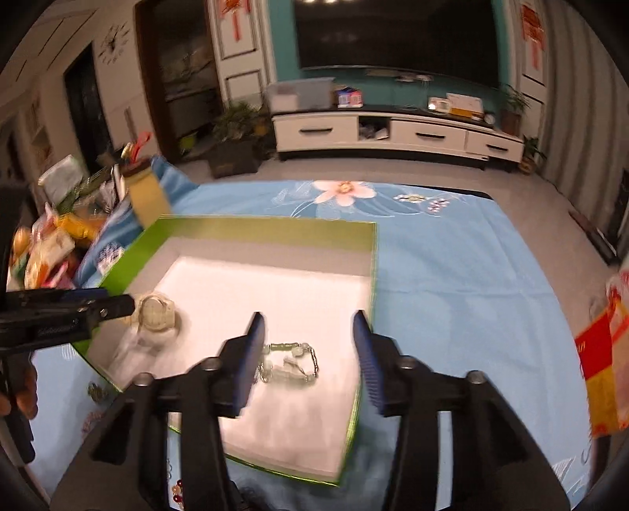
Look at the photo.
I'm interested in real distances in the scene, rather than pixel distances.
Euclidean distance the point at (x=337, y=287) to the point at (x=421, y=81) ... 2.006 m.
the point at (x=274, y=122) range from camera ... 1.546 m.
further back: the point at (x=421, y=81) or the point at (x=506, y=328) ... The point at (x=421, y=81).
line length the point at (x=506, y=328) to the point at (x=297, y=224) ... 0.251 m.
